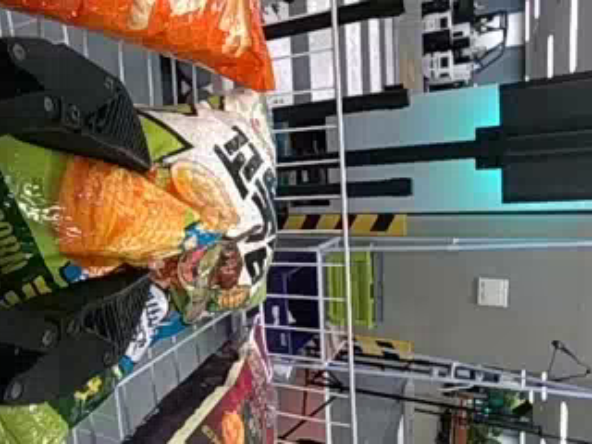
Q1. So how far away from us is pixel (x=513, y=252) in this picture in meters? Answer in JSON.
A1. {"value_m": 1.76}

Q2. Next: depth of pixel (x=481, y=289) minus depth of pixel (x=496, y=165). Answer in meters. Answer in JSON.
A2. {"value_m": 0.76}

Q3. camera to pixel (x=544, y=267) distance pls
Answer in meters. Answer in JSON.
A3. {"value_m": 1.72}

